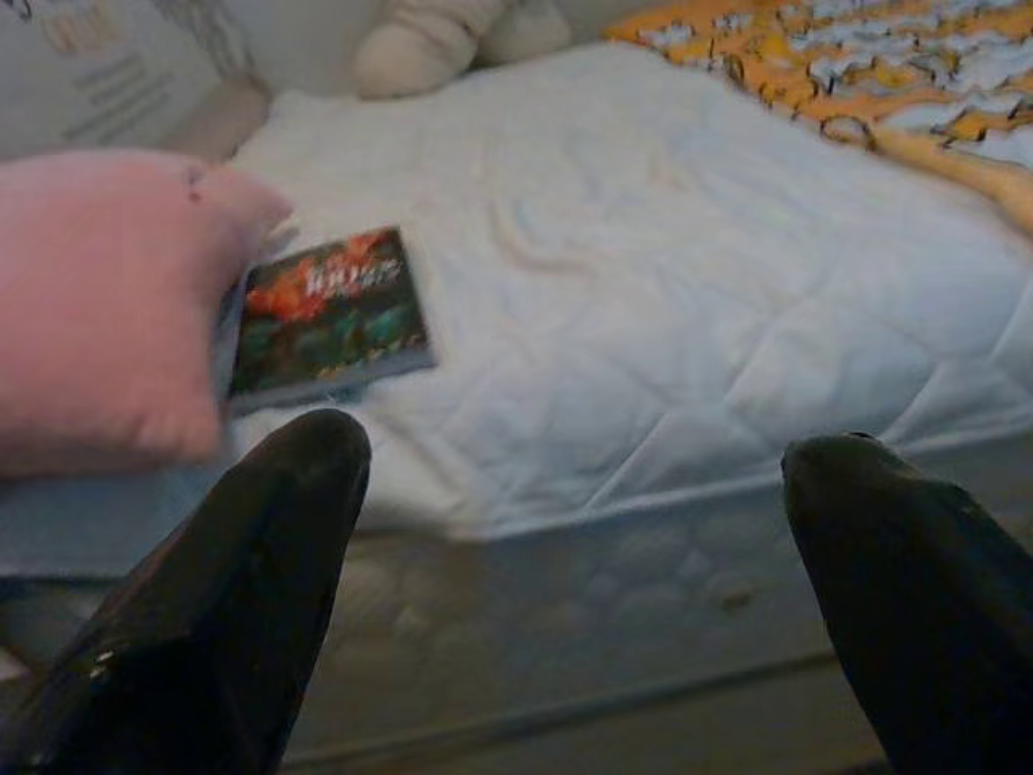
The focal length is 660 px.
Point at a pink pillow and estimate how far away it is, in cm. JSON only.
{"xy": [126, 242], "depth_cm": 43.3}
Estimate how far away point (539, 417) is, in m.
0.429
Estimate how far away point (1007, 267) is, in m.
0.460
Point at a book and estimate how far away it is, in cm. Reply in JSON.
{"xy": [331, 318], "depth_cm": 49.6}
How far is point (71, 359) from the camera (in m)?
0.358
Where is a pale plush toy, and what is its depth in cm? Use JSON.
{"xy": [439, 33], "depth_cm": 120.2}
